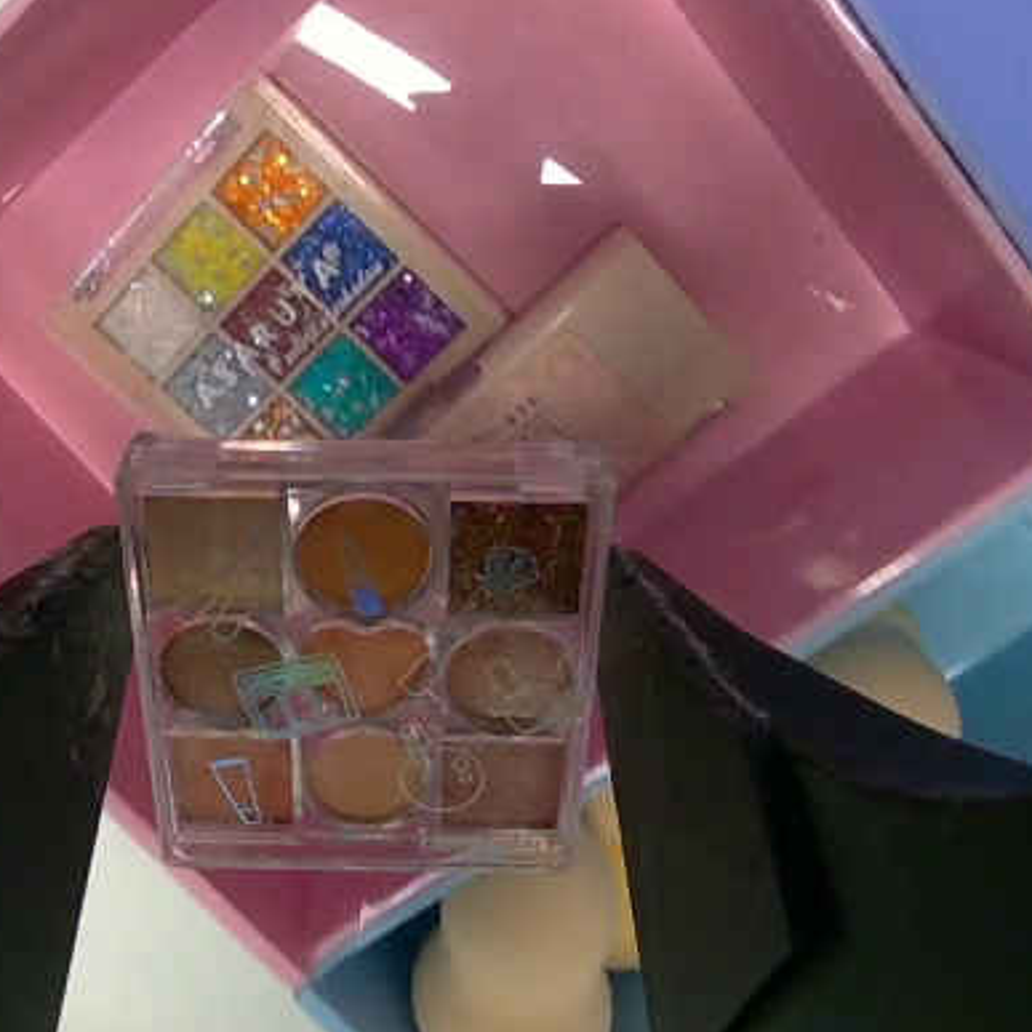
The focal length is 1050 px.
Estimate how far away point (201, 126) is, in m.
0.21
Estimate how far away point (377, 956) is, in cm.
20.2
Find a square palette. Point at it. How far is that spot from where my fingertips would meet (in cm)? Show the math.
Where the fingertips would meet: at (365, 567), depth ≈ 14.9 cm
Square palette: at (369, 614), depth ≈ 13.9 cm
Ahead = object depth − fingertip depth = 13.9 − 14.9 = -1.0 cm
Right of the fingertips ≈ 0.1 cm
Down from the fingertips ≈ 0.5 cm
Straight-line distance = √(ahead² + right² + down²) = √((-1.0)² + 0.1² + 0.5²) = 1.1 cm
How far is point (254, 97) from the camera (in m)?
0.21
